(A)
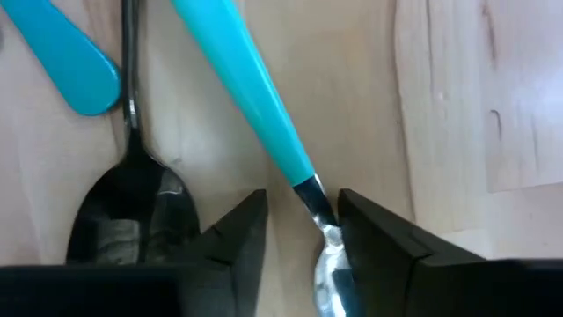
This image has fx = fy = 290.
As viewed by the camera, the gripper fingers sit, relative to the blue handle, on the right.
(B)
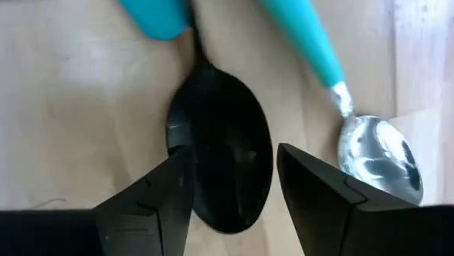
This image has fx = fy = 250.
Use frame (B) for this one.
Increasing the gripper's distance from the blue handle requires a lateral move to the right.
